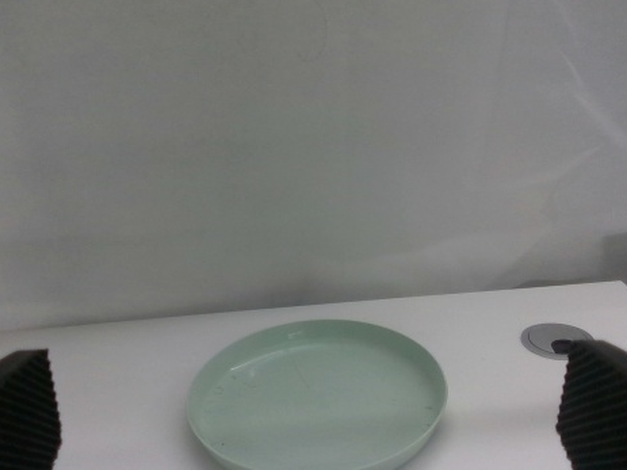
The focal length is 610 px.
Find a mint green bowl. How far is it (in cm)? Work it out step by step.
Position in the image: (320, 396)
Edge pixels: (190, 394), (446, 394)
Apparent size = 446 - 190 = 256 px
Actual size ≈ 18.5 cm
Depth = focal length × actual size / apparent size = 610 × 18.5 / 256 = 44.1 cm
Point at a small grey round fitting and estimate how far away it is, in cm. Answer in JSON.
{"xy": [546, 339], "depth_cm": 51.1}
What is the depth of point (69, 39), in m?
0.528
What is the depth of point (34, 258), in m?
0.593
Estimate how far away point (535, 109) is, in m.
0.586
